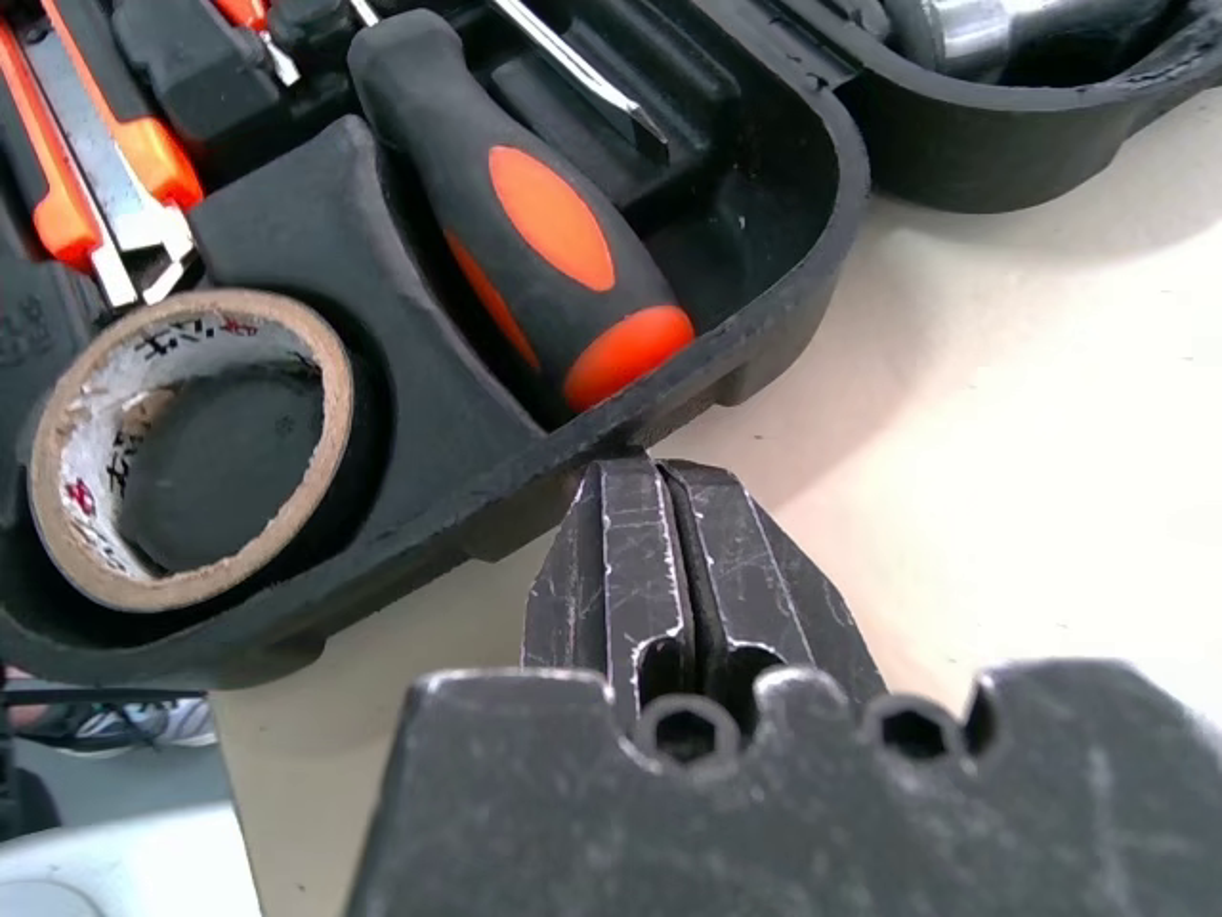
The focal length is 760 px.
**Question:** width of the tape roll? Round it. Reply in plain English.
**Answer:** 5 cm, roughly.

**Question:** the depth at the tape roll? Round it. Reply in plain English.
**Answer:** About 12 cm.

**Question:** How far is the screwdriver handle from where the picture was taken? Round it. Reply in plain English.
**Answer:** Roughly 11 cm.

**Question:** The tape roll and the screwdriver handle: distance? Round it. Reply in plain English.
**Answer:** The distance is about 7 cm.

